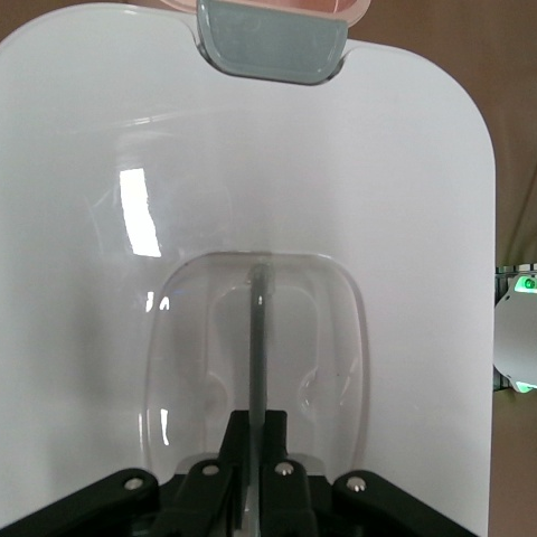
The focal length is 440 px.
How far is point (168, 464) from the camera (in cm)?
18.8
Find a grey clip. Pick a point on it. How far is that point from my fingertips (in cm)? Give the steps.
Where the fingertips would meet: pixel (257, 437), depth ≈ 16.4 cm
Grey clip: pixel (250, 41), depth ≈ 17.6 cm
Forward = object depth - fingertip depth = 17.6 - 16.4 = 1.2 cm
Right of the fingertips ≈ -0.4 cm
Down from the fingertips ≈ -15.7 cm
Total distance = sqrt(forward^2 + right^2 + down^2) = sqrt(1.2^2 + (-0.4)^2 + (-15.7)^2) = 15.8 cm
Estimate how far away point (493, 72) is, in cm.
66.1
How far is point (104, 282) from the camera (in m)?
0.18
